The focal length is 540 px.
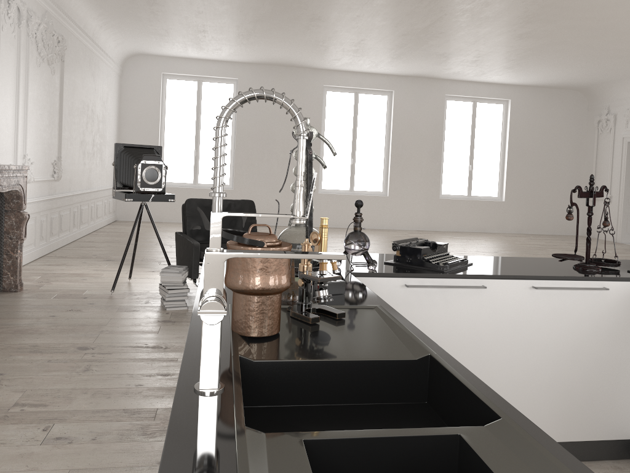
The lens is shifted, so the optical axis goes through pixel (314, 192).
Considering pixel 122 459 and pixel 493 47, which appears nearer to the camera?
pixel 122 459

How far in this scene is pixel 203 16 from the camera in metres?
9.08

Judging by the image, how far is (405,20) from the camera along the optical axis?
28.6 feet

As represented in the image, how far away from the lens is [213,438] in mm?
848

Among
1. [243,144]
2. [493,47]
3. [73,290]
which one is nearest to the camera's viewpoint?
[73,290]

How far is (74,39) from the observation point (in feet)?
27.9

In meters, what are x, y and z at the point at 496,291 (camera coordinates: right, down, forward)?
(0.82, 0.45, 2.47)

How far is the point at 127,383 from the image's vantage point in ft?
10.7

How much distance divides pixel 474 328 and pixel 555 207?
1315cm

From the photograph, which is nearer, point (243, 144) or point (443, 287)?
point (443, 287)

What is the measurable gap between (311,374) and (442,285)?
131 cm

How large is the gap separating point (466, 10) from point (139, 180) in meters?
5.40

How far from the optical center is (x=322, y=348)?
1327 mm

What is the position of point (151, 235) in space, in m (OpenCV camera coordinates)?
(-3.05, 0.79, 10.13)

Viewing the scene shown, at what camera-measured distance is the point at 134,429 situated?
269 cm

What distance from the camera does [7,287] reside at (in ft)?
17.4

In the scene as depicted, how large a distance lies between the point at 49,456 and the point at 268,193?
10716 millimetres

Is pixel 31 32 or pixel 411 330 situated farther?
pixel 31 32

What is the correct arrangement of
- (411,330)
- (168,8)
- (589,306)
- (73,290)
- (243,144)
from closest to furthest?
(411,330), (589,306), (73,290), (168,8), (243,144)

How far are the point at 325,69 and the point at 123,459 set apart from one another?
37.8 ft

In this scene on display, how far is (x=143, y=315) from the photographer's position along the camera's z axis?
4.74m

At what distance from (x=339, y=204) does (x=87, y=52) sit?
662cm

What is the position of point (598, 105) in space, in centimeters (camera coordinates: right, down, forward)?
(729, -226, 1396)
